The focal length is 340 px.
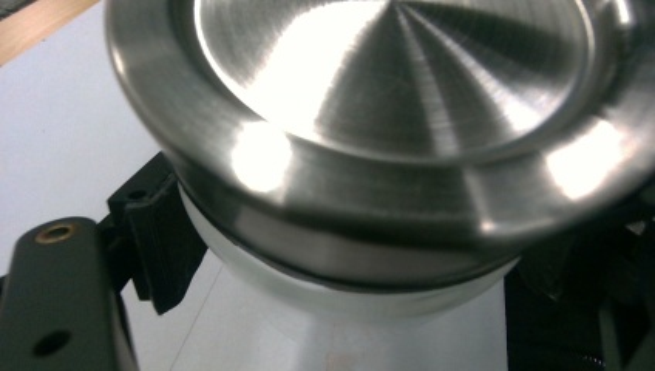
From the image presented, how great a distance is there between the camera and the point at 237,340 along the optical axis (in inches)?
8.23

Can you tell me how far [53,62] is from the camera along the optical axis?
1.155ft

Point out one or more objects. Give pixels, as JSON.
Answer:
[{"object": "white jar", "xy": [371, 299]}]

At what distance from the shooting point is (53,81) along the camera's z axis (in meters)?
0.334

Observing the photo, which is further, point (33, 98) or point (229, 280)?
point (33, 98)

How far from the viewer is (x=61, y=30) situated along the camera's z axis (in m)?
0.389

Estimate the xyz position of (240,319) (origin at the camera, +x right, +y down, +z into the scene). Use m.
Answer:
(-0.056, 0.087, 0.217)

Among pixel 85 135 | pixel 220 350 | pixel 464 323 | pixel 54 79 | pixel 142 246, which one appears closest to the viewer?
pixel 142 246

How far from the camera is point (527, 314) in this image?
0.234m

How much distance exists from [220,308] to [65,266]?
17.4 cm

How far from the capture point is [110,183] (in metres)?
0.268

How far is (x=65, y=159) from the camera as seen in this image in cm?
27.8

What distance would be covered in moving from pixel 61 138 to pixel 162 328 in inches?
7.96

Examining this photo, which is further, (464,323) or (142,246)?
(464,323)

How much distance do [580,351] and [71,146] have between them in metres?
0.420

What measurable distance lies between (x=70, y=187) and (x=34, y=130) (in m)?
0.082

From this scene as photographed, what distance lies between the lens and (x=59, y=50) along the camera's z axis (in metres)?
0.366

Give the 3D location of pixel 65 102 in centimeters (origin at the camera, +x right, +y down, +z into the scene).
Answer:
(-25.0, -7.9, 31.8)
